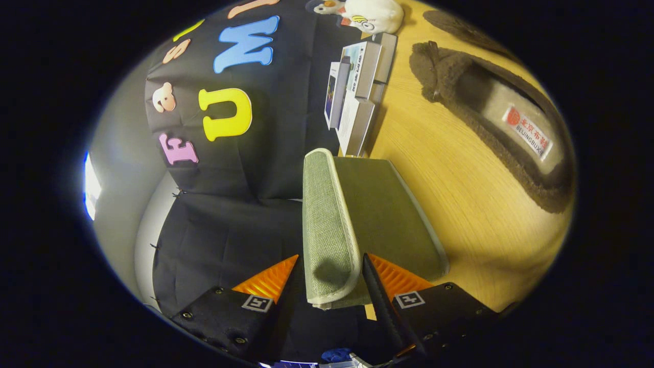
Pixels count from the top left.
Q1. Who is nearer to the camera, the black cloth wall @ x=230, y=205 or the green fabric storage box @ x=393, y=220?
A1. the green fabric storage box

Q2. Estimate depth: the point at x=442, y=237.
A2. approximately 20.6 cm

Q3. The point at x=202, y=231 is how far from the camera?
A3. approximately 76.1 cm

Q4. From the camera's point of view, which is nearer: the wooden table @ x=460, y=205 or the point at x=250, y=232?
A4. the wooden table @ x=460, y=205

